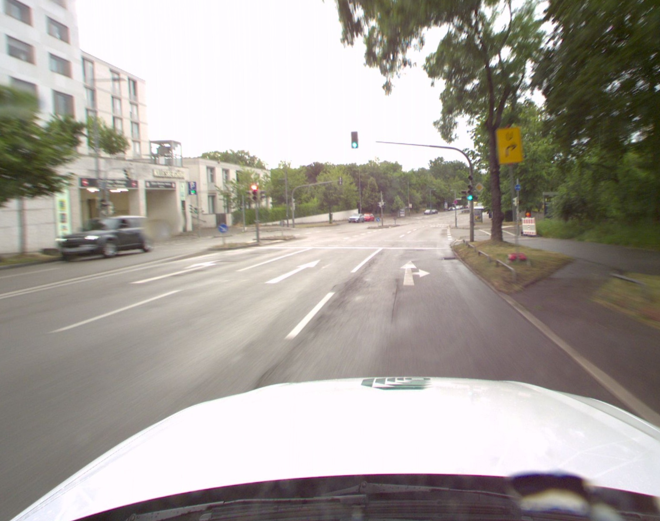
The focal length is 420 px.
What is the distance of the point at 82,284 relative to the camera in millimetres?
11166

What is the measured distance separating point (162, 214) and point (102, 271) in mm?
35981

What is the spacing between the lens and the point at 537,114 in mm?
10963

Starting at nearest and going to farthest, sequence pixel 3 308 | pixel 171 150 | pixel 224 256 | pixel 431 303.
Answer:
pixel 431 303
pixel 3 308
pixel 224 256
pixel 171 150

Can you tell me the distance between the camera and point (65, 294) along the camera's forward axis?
9717 millimetres

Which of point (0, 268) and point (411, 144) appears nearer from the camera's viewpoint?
point (0, 268)

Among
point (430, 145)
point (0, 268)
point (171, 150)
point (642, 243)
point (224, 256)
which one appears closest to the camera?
point (642, 243)

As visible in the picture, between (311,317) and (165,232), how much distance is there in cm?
4449

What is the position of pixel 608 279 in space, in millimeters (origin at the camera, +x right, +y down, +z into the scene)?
(5940, 441, 8319)

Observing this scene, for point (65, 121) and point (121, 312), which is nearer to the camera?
point (121, 312)

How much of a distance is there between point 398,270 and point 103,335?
7.52 meters

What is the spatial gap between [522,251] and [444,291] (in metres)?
5.77

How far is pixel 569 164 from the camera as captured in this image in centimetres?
1975

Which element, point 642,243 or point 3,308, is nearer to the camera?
point 3,308

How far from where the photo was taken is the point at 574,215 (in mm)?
19790

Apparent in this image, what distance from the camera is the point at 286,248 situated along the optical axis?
795 inches

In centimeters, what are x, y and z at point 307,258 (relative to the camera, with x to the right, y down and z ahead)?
(-66, -8, 1546)

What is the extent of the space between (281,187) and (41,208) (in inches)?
1510

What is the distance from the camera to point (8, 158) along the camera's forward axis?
18631 mm

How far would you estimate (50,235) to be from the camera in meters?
30.8

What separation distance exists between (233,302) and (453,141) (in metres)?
16.3

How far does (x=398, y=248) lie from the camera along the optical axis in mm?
19133

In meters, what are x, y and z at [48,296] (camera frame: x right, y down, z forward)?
(-5.43, 0.65, 9.37)
